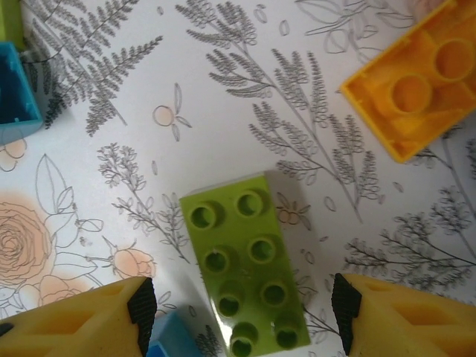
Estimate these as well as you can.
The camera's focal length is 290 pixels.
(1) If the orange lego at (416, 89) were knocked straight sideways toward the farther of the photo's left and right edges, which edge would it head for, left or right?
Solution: left
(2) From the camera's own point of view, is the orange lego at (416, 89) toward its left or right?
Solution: right
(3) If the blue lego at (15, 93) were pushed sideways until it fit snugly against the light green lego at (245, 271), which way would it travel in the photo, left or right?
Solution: right
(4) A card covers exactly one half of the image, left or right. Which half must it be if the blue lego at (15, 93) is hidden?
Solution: left
